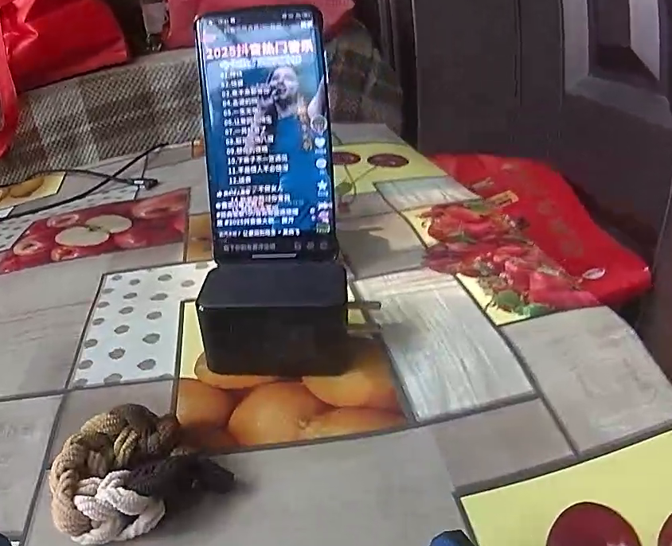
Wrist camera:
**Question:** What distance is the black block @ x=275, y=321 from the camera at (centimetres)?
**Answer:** Maybe 20.8 centimetres.

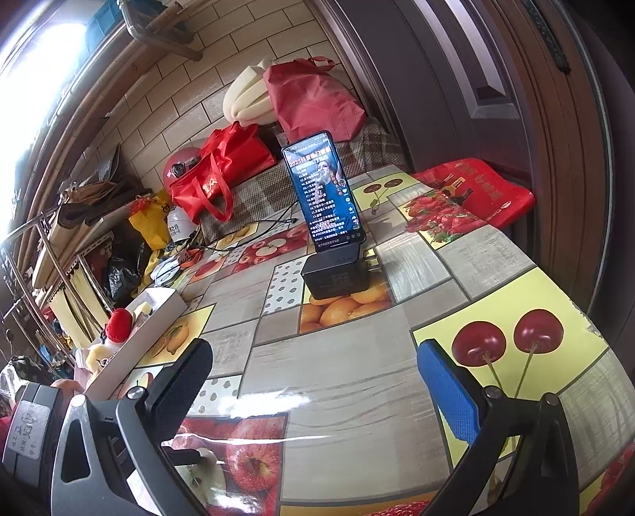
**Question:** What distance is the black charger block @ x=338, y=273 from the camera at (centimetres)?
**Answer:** Maybe 25.0 centimetres.

